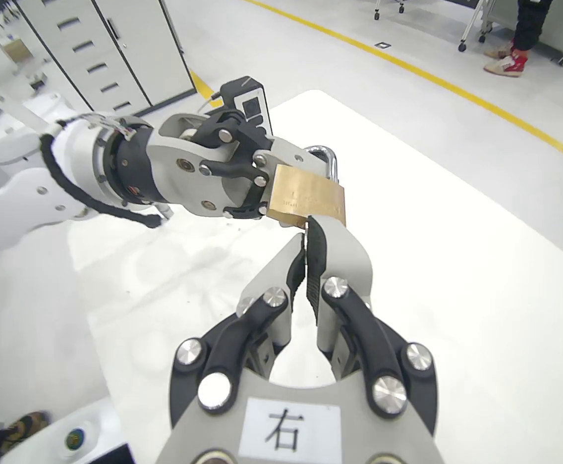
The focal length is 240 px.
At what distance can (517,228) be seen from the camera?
0.31m

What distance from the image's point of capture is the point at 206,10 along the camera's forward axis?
118.20 inches

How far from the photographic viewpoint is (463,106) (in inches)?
59.66

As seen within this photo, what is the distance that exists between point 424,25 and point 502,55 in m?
0.86

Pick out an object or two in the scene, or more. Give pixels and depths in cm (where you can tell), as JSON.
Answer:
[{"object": "brass lock", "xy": [305, 201], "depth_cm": 15.2}, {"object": "steel shackle", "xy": [330, 157]}]

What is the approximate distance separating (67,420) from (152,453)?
56.7 centimetres

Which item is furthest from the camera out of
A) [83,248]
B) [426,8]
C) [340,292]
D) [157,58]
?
[426,8]

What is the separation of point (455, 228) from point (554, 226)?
1.31 meters

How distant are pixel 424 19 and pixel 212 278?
3370 millimetres

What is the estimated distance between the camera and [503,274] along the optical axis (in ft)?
0.94

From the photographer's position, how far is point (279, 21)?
2.60 metres

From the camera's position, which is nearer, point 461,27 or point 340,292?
point 340,292

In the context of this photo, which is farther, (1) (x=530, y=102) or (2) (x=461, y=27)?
(2) (x=461, y=27)

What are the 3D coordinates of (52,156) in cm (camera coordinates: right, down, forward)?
(-15.8, -5.2, 16.1)

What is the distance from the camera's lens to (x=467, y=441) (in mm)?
211

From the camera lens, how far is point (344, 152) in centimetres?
43.0

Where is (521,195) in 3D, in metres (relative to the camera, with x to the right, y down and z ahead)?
(1.289, -0.198, 1.133)

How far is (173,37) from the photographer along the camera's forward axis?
158.0 centimetres
